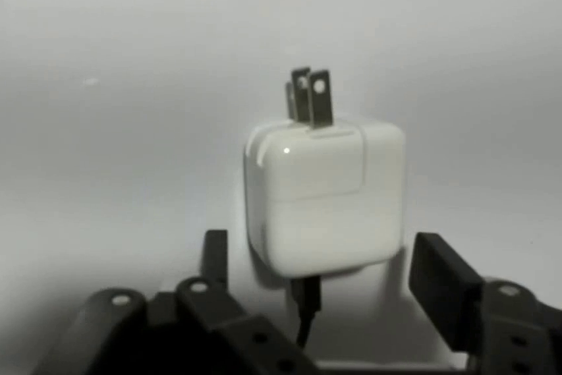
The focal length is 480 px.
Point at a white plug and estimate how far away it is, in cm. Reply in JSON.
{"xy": [324, 163], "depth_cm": 13.7}
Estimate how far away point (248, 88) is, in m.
0.155
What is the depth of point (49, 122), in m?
0.142
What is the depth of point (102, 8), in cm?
13.6
